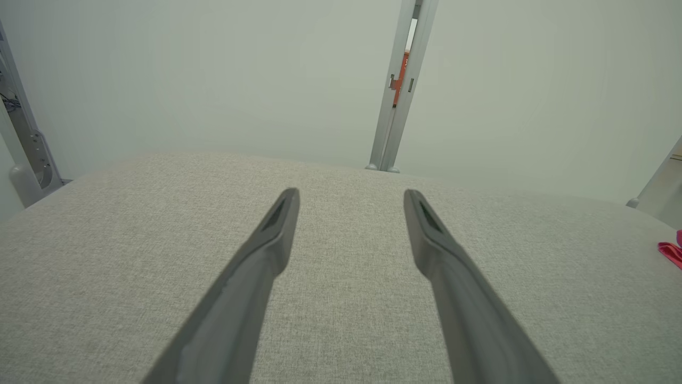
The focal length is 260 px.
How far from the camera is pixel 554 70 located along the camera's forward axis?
2.221ft

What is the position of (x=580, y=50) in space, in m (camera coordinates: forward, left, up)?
(0.653, -0.629, 0.348)

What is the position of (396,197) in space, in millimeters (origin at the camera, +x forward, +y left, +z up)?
(388, -82, -21)

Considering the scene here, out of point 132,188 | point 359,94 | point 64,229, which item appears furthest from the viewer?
point 359,94

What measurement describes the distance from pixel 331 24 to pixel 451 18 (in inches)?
11.40

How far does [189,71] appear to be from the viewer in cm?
66.5

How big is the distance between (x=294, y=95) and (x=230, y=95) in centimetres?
17.3

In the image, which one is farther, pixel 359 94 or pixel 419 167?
pixel 419 167

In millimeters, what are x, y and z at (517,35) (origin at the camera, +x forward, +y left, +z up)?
(636, -441, 372)

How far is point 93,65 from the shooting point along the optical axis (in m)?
0.65

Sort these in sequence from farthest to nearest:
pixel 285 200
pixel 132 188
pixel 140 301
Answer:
pixel 132 188 → pixel 140 301 → pixel 285 200

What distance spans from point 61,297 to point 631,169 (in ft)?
4.51

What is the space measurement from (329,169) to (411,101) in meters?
0.40

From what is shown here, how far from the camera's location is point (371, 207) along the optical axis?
349 millimetres

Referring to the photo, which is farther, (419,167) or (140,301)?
(419,167)

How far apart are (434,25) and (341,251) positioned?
0.62m

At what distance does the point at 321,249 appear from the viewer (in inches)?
10.66

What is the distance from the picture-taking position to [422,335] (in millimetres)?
207

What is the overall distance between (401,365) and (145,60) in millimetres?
850

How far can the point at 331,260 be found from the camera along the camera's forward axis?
0.857ft

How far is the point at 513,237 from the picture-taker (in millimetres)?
336

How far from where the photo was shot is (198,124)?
73.4cm

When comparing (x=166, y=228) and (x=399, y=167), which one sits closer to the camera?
(x=166, y=228)
